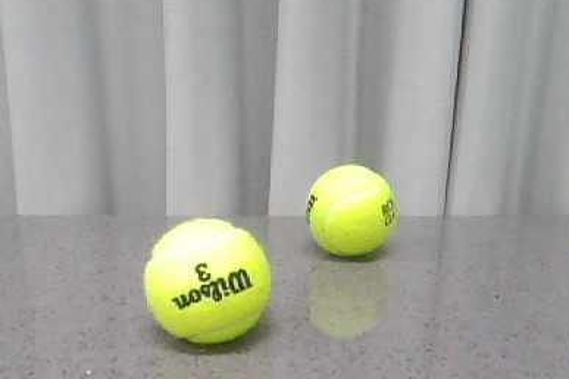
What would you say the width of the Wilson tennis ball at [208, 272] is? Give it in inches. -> 3 in
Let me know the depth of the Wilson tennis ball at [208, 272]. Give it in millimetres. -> 377 mm
